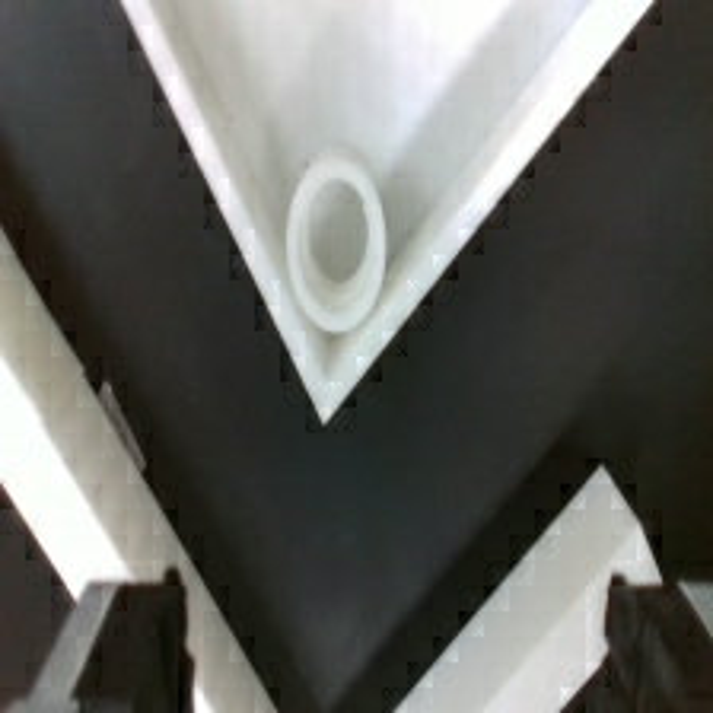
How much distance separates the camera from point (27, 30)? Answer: Approx. 17.3 cm.
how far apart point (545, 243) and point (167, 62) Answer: Approx. 13.9 cm.
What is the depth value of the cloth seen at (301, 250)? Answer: The camera can't see the cloth from here.
